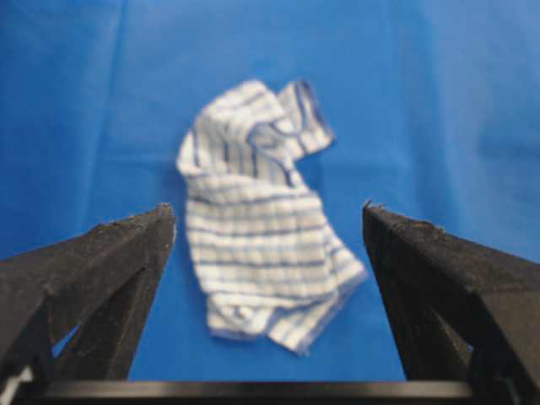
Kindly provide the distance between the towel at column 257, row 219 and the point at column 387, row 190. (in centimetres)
around 11.2 cm
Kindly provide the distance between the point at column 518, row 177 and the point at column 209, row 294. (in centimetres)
around 26.9 cm
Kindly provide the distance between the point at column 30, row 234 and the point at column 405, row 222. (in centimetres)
around 38.3 cm
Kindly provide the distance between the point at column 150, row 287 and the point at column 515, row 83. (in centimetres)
around 44.3 cm
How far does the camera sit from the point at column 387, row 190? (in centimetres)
around 44.5 cm
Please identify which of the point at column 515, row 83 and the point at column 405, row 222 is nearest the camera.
the point at column 405, row 222
